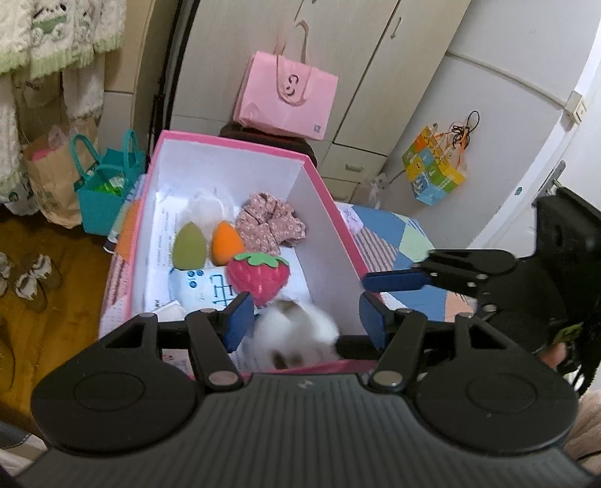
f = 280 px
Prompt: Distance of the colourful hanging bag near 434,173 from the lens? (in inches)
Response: 36.5 in

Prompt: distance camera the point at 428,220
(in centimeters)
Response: 107.4 cm

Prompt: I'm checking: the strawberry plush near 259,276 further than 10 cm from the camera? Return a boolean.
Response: True

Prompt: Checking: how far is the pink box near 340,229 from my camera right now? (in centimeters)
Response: 29.7 cm

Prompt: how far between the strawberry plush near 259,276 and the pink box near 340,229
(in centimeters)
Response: 9.9 cm

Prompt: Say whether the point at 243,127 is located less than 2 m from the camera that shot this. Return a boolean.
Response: True

